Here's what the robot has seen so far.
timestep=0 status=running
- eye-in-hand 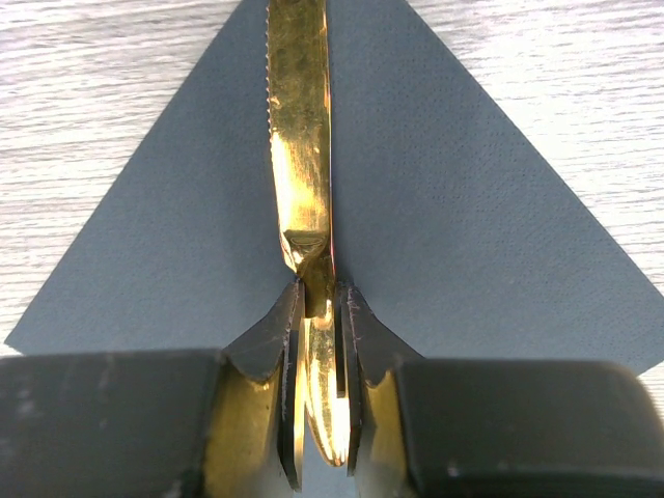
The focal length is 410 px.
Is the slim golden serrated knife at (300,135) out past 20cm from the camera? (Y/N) N
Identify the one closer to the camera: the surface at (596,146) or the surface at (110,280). the surface at (596,146)
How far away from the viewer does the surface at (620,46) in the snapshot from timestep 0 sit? 11.3cm
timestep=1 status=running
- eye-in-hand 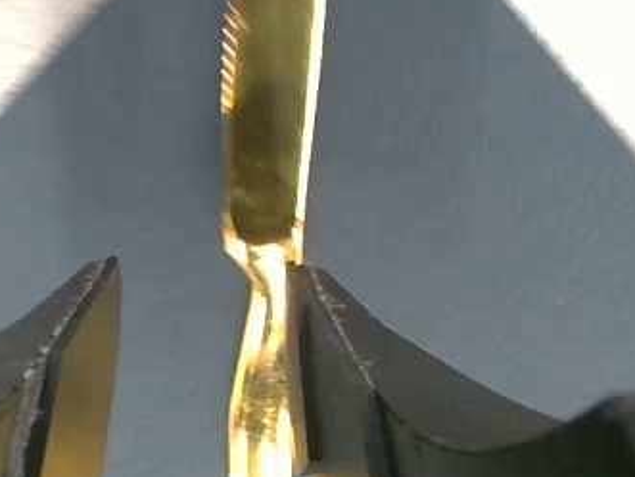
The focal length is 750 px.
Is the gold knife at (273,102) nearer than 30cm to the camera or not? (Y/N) Y
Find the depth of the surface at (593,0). 16.1cm
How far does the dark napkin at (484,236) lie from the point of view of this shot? 18.4cm
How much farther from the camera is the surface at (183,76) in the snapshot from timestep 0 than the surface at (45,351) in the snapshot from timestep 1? 2.7cm
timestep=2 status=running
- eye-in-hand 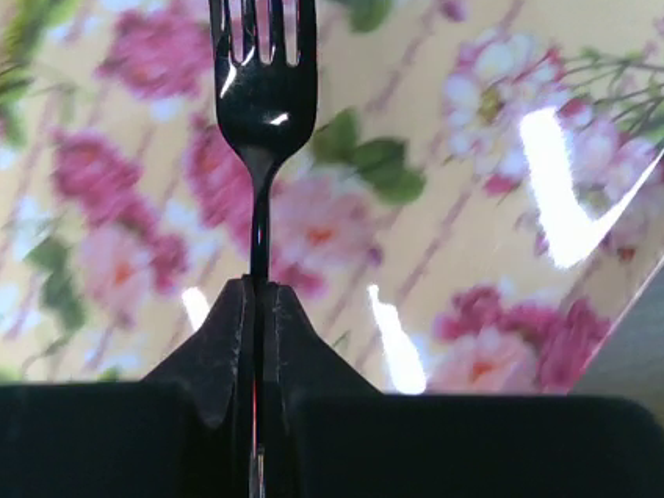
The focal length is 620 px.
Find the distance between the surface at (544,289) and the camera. 18.8cm
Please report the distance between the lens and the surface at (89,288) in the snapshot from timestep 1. 12.4cm
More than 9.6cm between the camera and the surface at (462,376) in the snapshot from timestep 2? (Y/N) Y
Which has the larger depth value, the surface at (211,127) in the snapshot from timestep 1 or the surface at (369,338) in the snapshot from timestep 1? the surface at (211,127) in the snapshot from timestep 1
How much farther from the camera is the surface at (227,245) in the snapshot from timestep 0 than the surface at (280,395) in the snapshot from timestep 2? 6.6cm
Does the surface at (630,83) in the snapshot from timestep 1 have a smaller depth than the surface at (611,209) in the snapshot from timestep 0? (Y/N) N
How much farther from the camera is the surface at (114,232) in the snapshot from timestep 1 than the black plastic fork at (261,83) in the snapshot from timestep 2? 4.4cm
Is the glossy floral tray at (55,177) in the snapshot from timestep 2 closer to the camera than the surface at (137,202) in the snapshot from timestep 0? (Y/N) N
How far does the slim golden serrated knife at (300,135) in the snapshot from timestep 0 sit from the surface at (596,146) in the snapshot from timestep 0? 9.2cm
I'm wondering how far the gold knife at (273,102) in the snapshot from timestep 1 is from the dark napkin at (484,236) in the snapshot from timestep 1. 6.0cm
